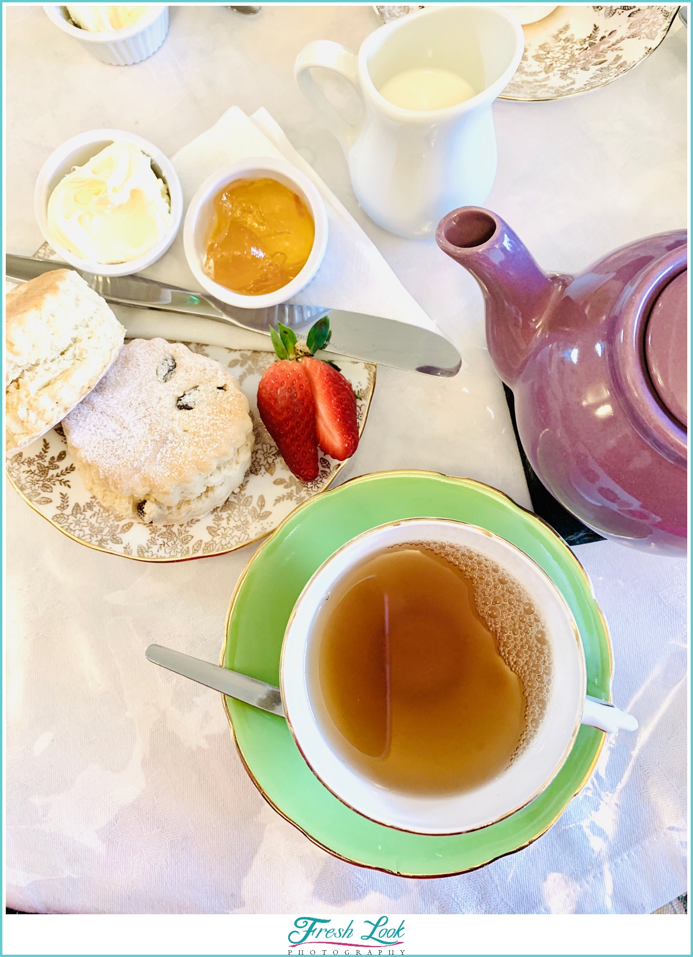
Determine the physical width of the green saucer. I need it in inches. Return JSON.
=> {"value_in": 5.6}
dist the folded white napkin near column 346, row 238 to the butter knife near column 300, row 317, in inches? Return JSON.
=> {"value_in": 1.6}
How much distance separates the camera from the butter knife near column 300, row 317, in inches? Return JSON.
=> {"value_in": 12.4}
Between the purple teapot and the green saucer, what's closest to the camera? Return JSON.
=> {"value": "purple teapot"}
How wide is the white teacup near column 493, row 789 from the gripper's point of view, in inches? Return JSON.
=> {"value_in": 3.8}
